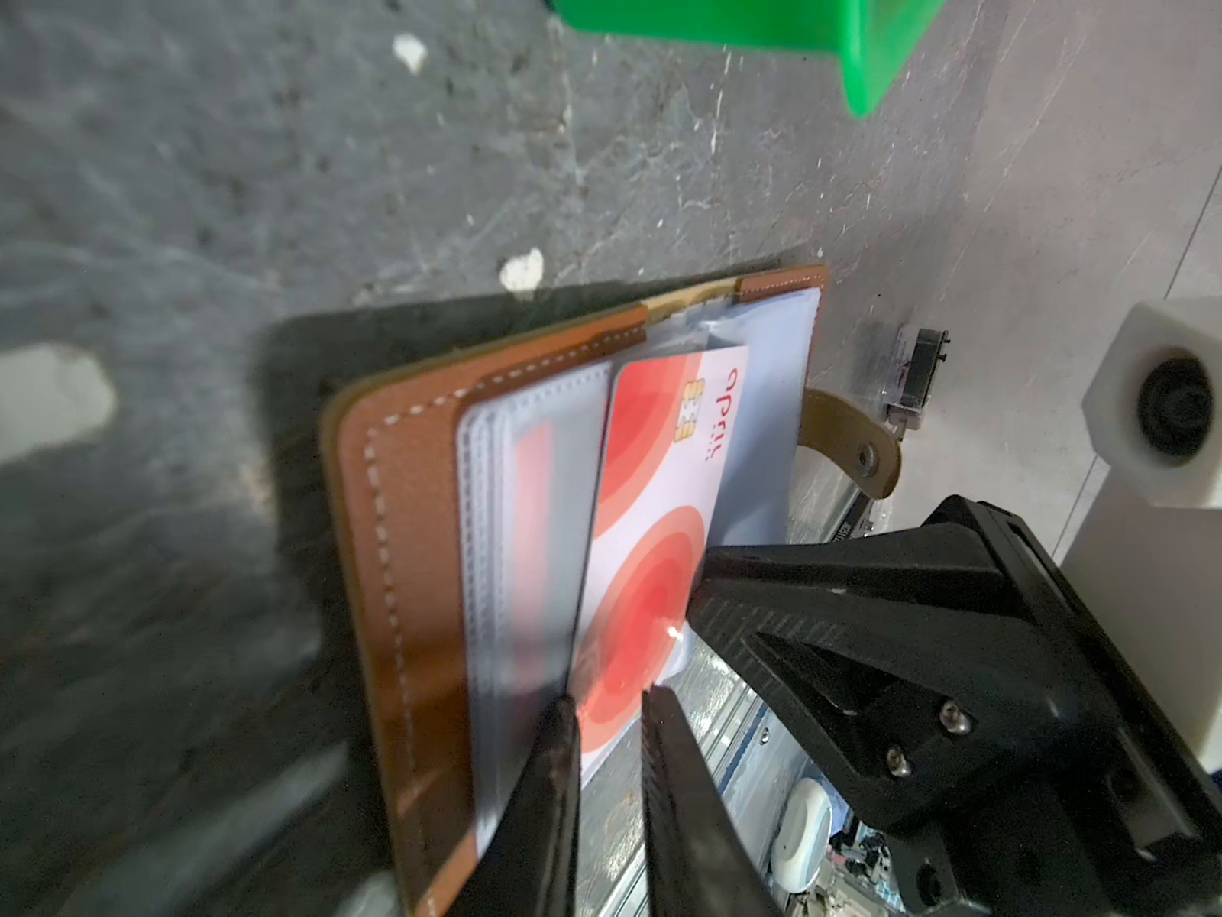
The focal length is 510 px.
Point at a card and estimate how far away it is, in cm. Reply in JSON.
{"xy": [677, 396], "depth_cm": 9.7}
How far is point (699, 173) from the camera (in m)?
0.104
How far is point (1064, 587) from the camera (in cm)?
14.3
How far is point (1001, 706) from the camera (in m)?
0.112
